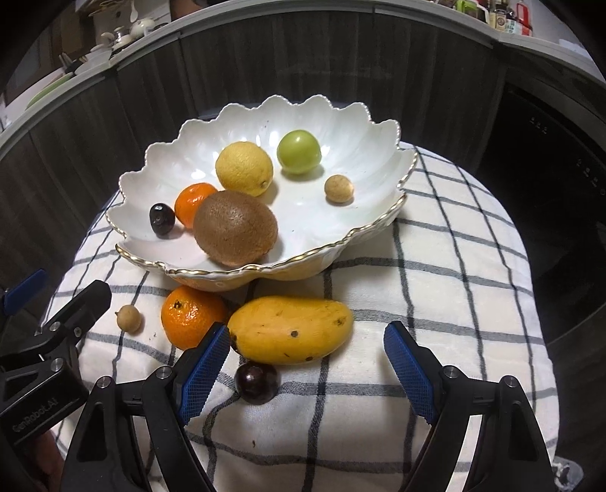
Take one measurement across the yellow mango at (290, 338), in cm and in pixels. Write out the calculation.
True size ≈ 3.8 cm
Endpoints: (290, 296), (290, 364)
Apparent size = 364 − 296 = 68 px
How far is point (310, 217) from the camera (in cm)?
21.1
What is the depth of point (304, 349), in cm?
11.5
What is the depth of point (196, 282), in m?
0.118
